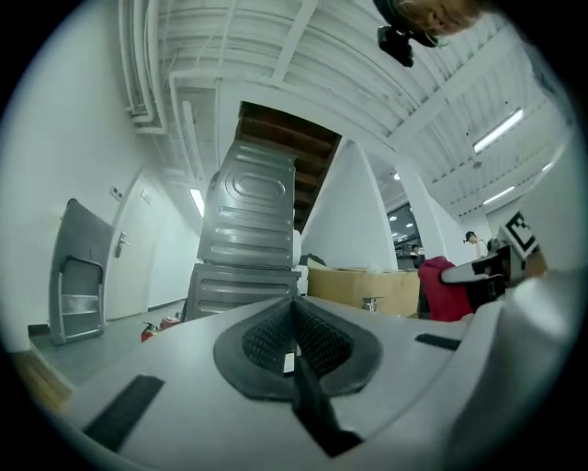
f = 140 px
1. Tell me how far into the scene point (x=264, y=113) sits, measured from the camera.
Roughly 4.4 ft.
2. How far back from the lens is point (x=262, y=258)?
Roughly 2.2 ft.
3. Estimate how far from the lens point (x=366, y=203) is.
Roughly 4.2 ft.
